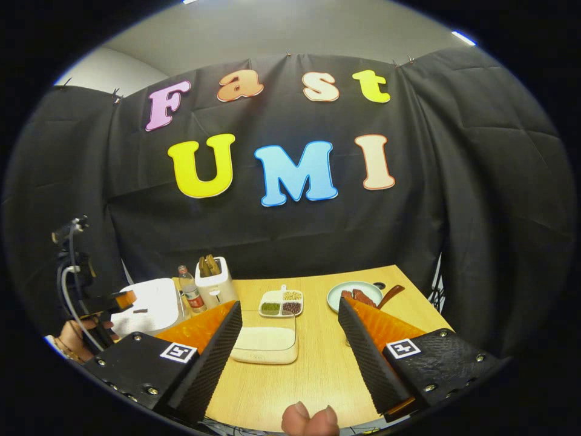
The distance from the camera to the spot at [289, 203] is 88.2 cm.
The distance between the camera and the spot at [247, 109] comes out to 76.6 cm.
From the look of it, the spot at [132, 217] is 78.3 cm from the camera.
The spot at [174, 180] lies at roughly 78.9 cm from the camera.
